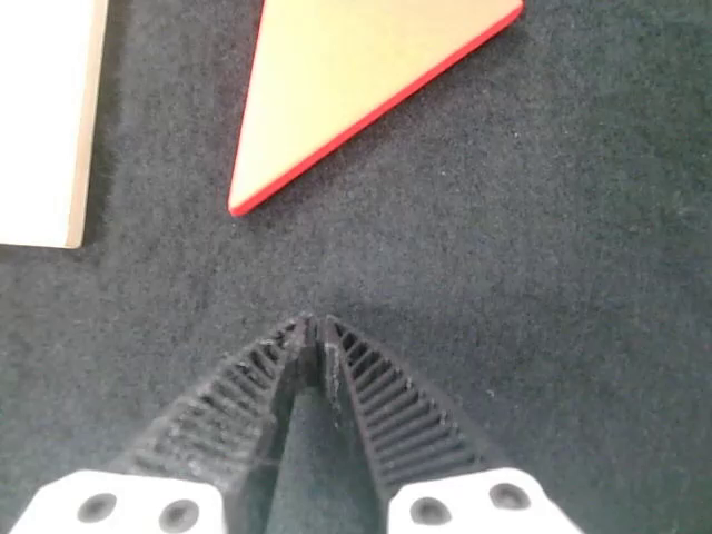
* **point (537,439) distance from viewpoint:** 5 in
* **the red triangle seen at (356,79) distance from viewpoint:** 5 in
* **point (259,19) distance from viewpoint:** 6 in
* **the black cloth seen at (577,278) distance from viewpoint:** 5 in
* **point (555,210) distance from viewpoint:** 5 in
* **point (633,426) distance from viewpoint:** 5 in
